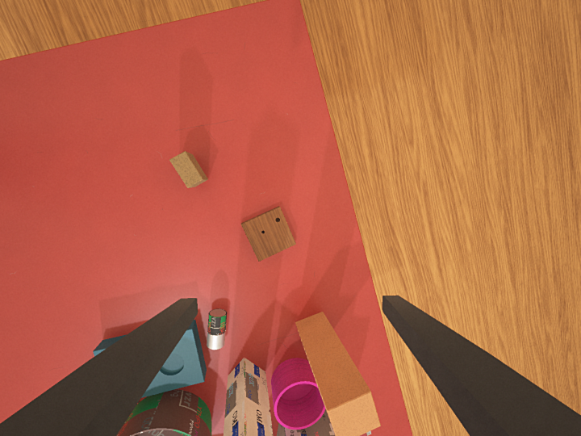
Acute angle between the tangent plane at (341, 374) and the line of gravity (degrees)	0
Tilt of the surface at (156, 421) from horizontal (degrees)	90
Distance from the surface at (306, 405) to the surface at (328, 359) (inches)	6.4
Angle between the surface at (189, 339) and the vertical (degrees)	89
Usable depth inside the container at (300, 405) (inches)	1.9
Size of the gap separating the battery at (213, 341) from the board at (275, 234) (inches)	3.5
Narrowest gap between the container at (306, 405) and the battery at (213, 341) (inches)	3.9
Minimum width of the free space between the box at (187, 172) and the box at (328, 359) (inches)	10.2
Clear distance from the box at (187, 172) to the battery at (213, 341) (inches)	7.2
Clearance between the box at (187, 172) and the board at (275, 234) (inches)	3.0
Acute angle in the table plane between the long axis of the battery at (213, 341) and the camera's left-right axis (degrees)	84
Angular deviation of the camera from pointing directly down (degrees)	13
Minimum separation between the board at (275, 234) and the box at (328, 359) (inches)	4.8
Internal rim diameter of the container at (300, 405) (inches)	2.8
